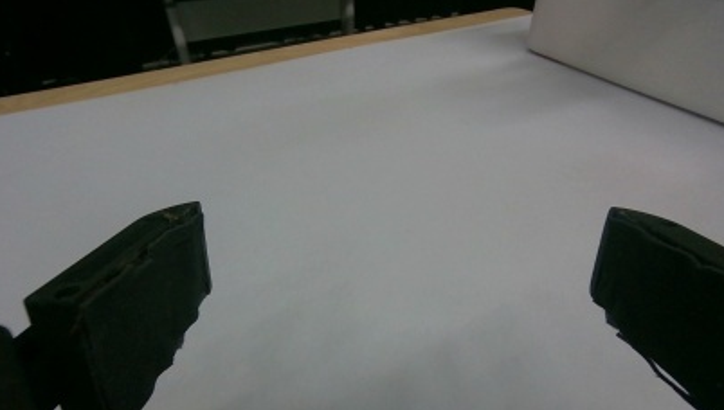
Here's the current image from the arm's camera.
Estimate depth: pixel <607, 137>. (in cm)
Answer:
32.0
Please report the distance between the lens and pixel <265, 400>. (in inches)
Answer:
6.2
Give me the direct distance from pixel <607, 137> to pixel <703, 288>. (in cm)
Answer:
30.5
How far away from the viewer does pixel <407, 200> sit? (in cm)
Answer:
25.4
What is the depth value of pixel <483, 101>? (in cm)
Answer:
36.6
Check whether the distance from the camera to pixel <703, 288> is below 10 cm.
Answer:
Yes
